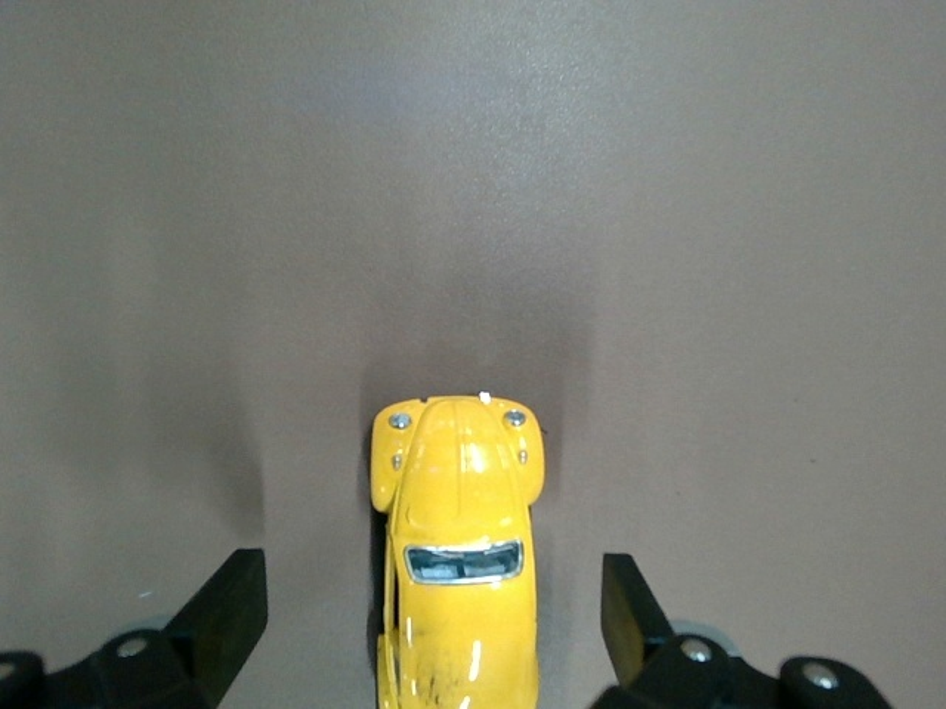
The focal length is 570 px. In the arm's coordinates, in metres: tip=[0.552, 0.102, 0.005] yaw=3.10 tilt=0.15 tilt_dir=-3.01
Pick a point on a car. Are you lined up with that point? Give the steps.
Car: at (456, 562)
Spot straight below the gripper: (439, 564)
Gap right in the image ≈ 0.002 m
Gap up in the image ≈ 0.012 m
Image right, in the arm's axes = (cos(yaw), sin(yaw)) = (cos(3.10), sin(3.10)) = (-0.999, 0.042)
Image up, in the arm's axes = (-sin(yaw), cos(yaw)) = (-0.042, -0.999)
Move = gap right × image right + gap up × image up = 0.002 × (-0.999, 0.042) + 0.012 × (-0.042, -0.999) = (-0.003, -0.012) m
Target = tip + move = (0.552, 0.102) + (-0.003, -0.012) = (0.549, 0.090) m
Length of the move = √((-0.003)² + (-0.012)²) = 0.012 m
Lined up (within 0.02 m)? 0.012 < 0.02, so yes
